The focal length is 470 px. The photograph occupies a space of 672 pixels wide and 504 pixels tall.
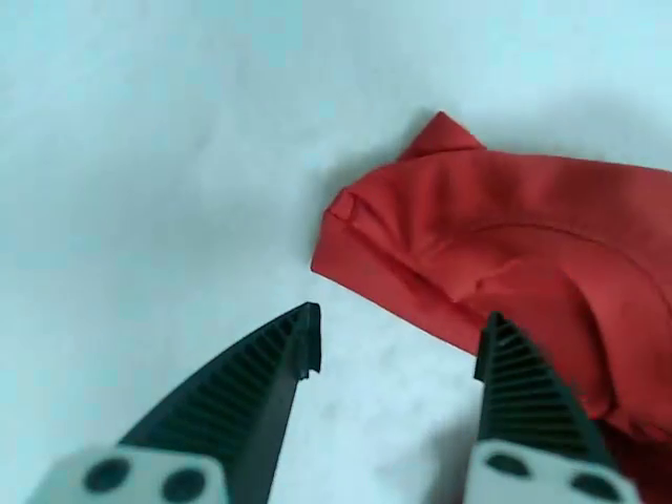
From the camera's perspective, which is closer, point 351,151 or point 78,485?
point 78,485

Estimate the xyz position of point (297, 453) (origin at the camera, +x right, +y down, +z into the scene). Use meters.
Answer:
(-0.020, 0.082, 0.195)

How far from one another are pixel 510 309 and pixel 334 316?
0.230ft

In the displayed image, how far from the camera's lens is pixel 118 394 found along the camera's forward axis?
0.194 m

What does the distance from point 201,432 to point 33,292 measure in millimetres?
140

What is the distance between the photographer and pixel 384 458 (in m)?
0.200

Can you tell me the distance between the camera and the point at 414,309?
185 mm

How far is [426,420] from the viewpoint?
199 mm

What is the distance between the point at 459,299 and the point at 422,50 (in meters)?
0.095

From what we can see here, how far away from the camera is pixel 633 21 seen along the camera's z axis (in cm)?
17.8

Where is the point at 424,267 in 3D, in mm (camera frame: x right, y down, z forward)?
(30, 6, 182)

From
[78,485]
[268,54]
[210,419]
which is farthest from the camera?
[268,54]

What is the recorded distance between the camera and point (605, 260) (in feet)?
0.607

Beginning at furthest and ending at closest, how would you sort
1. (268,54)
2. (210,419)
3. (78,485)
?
(268,54)
(210,419)
(78,485)

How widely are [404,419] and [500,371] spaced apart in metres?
0.107

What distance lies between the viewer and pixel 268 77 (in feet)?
0.586

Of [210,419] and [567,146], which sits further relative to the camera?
[567,146]

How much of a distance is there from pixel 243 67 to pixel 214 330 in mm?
103

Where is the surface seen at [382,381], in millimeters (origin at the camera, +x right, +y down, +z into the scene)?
(15, 54, 196)

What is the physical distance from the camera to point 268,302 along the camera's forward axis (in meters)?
0.191

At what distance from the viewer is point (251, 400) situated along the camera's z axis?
0.096 m

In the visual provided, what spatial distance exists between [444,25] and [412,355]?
129mm
